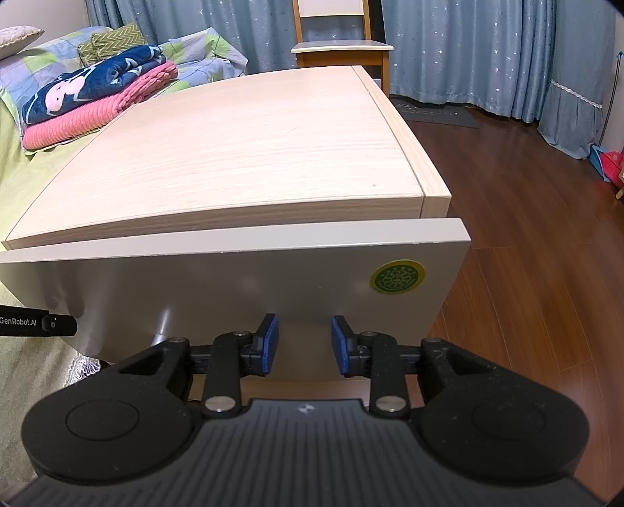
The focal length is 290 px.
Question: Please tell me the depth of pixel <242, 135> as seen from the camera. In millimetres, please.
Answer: 215

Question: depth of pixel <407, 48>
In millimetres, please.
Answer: 1248

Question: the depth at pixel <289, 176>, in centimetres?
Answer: 16.6

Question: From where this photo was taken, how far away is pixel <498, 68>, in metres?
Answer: 1.161

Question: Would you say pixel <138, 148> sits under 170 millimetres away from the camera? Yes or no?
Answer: No

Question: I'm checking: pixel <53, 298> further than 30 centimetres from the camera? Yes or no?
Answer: No

